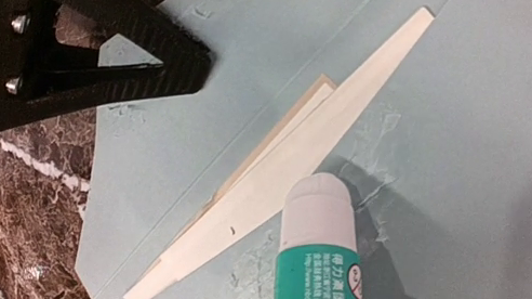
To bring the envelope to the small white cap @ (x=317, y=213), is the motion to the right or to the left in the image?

left

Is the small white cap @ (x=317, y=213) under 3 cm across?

Yes

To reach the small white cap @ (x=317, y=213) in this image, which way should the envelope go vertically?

down

